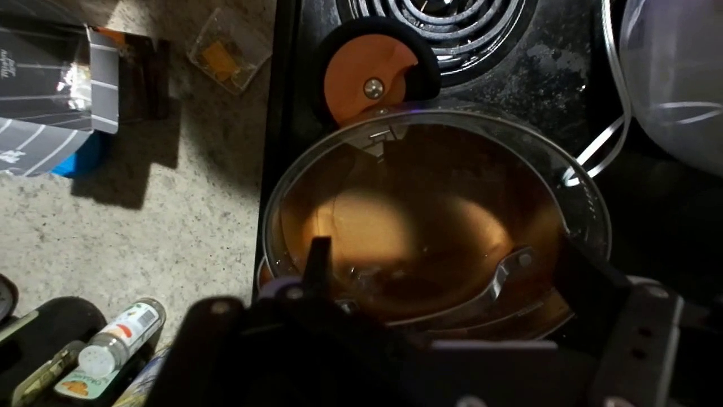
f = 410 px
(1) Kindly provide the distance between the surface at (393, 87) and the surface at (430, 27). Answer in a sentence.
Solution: The surface at (393, 87) and the surface at (430, 27) are 6.6 inches apart.
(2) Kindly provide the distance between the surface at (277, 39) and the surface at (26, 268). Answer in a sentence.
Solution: The surface at (277, 39) and the surface at (26, 268) are 17.5 inches apart.
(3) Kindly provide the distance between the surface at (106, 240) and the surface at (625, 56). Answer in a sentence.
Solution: The surface at (106, 240) and the surface at (625, 56) are 23.2 inches apart.
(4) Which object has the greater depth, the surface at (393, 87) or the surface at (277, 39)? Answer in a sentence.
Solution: Of the pair the surface at (393, 87) and the surface at (277, 39), the one farther out is the surface at (277, 39).
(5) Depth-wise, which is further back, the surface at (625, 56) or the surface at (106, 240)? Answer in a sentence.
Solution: Comparing the surface at (625, 56) with the surface at (106, 240), the object at greater depth is the surface at (106, 240).
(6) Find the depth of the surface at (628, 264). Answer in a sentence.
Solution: The surface at (628, 264) appears at a camera distance of 17.9 inches.
